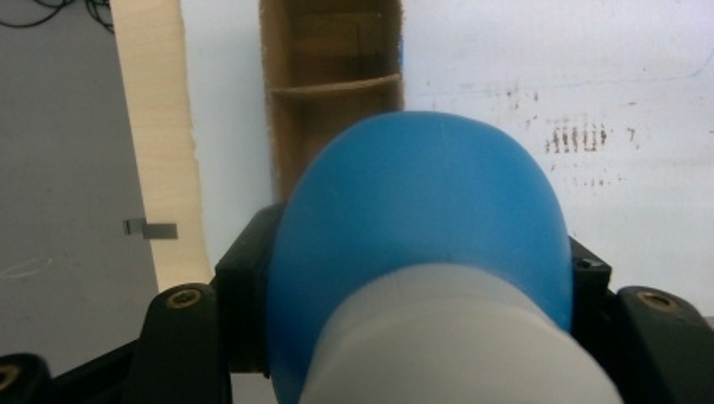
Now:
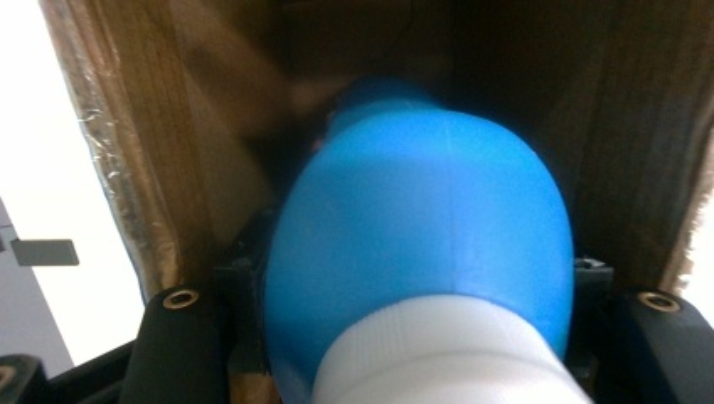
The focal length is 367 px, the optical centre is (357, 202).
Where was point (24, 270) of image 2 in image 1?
[145, 243]
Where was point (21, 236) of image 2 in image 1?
[147, 221]
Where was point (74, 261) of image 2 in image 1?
[176, 237]
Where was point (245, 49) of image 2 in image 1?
[290, 122]
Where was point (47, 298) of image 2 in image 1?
[155, 261]
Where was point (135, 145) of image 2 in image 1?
[274, 143]
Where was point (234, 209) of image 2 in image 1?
[287, 173]
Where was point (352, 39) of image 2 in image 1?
[334, 117]
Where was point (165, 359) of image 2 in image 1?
on the gripper
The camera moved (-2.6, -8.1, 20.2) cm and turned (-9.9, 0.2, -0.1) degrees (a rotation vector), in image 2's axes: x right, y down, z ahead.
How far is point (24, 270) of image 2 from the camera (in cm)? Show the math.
Same point in image 1: (145, 243)
Lens distortion: small
With the camera's turn undone = (145, 243) rotated by (9.9, -0.2, 0.1) degrees = (144, 179)
Disparity in x = 144 − 24 = 120 px
Pixels from centre = 144 − 357 = -213 px
Depth = (focal length × move right − pixels from centre × move ahead) ÷ disparity = (367 × (-2.6) − (-213) × 20.2) ÷ 120 = (-954.2 − (-4302.6)) ÷ 120 = 3348.4 ÷ 120 = 27.9 cm
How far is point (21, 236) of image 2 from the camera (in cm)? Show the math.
Same point in image 1: (147, 221)
Lens distortion: small
With the camera's turn undone = (147, 221) rotated by (9.9, -0.2, 0.1) degrees = (144, 157)
Disparity in x = 144 − 21 = 123 px
Pixels from centre = 144 − 357 = -213 px
Depth = (focal length × move right − pixels from centre × move ahead) ÷ disparity = (367 × (-2.6) − (-213) × 20.2) ÷ 123 = (-954.2 − (-4302.6)) ÷ 123 = 3348.4 ÷ 123 = 27.2 cm
